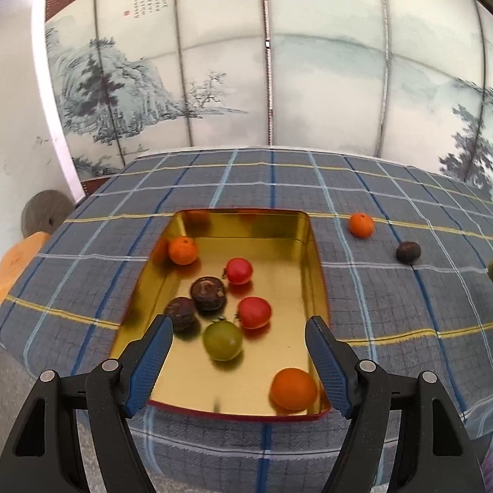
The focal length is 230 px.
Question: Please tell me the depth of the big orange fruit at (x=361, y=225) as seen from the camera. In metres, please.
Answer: 0.295 m.

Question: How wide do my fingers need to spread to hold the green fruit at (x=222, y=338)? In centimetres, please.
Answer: 3.3 cm.

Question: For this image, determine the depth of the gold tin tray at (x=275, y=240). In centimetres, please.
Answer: 31.4 cm.

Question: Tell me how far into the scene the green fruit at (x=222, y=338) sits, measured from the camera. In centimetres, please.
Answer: 18.6 cm.

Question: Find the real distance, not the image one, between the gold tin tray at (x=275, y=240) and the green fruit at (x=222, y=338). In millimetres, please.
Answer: 169 mm.

